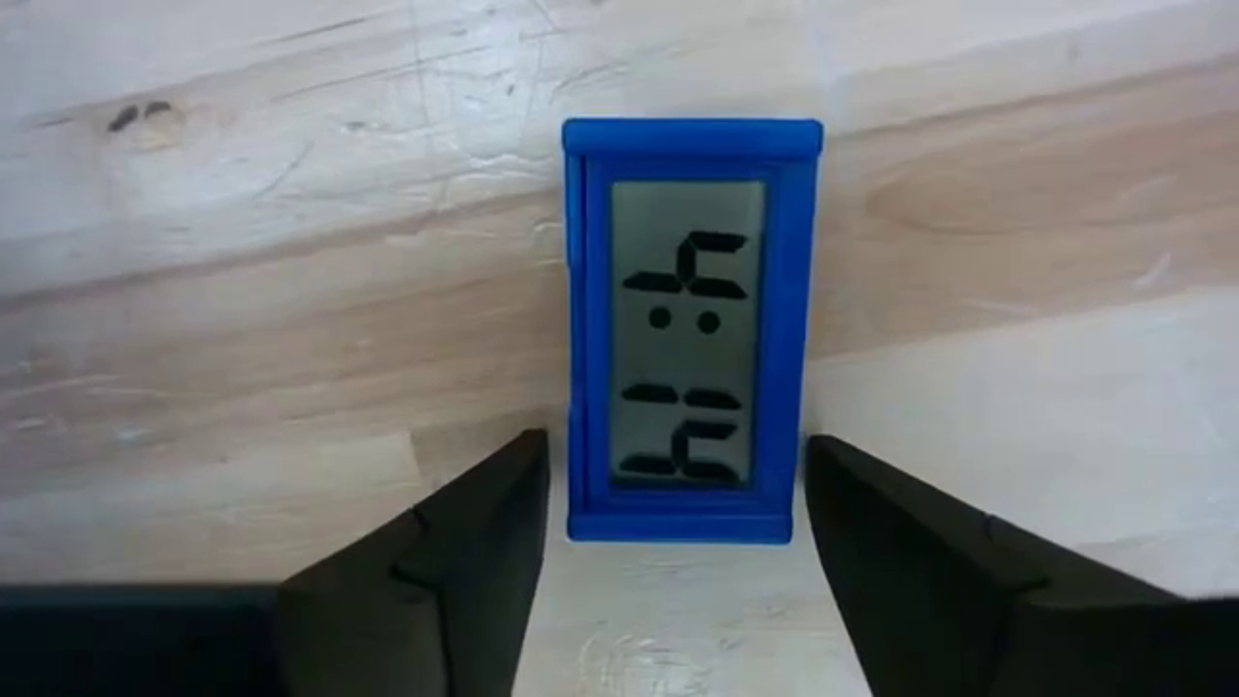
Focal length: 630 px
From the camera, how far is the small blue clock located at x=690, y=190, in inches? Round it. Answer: 3 inches
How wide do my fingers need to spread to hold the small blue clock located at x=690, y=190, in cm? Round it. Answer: 3 centimetres
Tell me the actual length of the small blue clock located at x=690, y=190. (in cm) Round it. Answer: 6 centimetres
